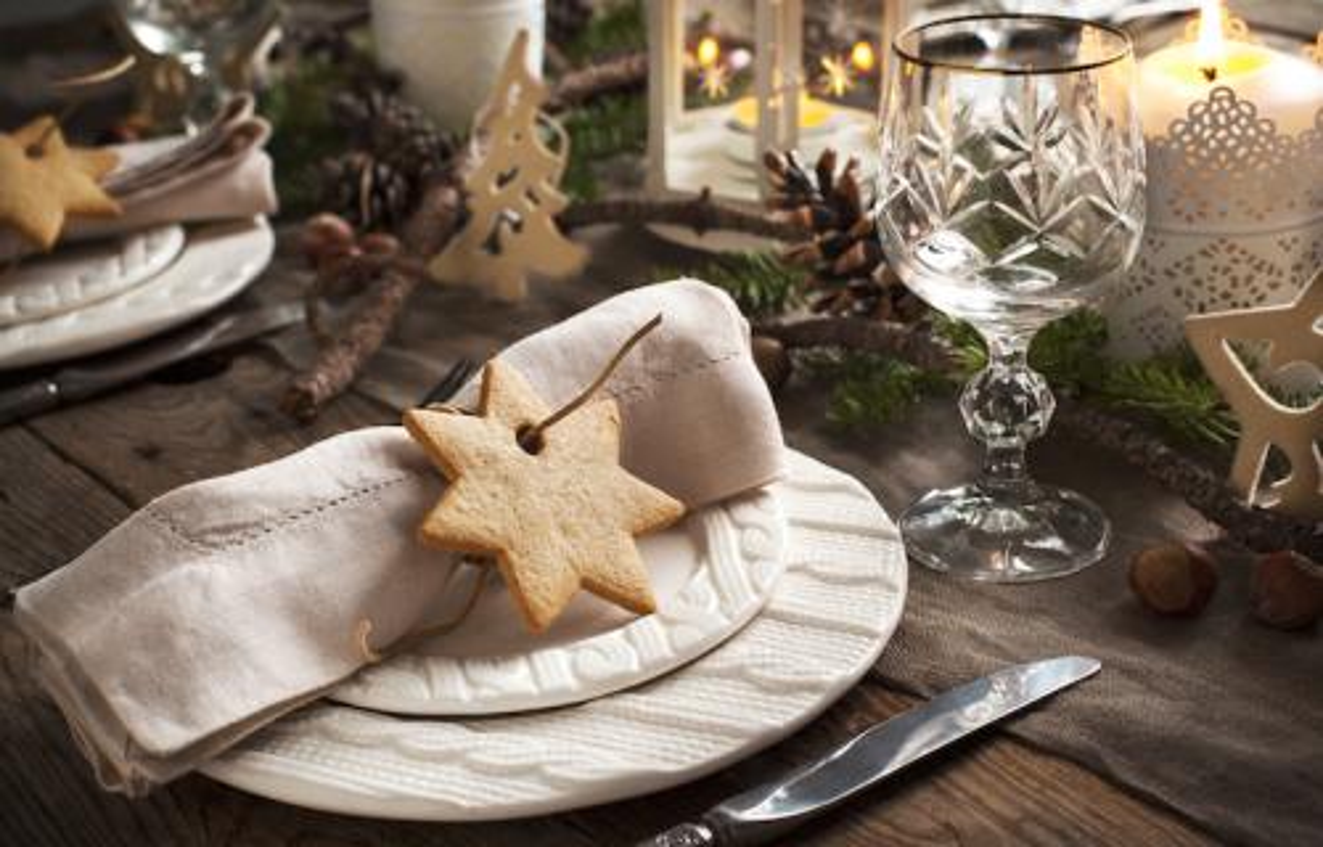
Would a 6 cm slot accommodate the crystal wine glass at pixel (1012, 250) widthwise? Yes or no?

no

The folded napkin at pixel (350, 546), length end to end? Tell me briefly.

Measured end to end, the folded napkin at pixel (350, 546) is approximately 20.7 cm.

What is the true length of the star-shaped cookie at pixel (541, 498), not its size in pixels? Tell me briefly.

A ruler laid along the star-shaped cookie at pixel (541, 498) would read about 8.2 cm.

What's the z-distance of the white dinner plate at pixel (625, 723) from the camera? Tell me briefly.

From the lens, the white dinner plate at pixel (625, 723) is about 70.1 cm away.

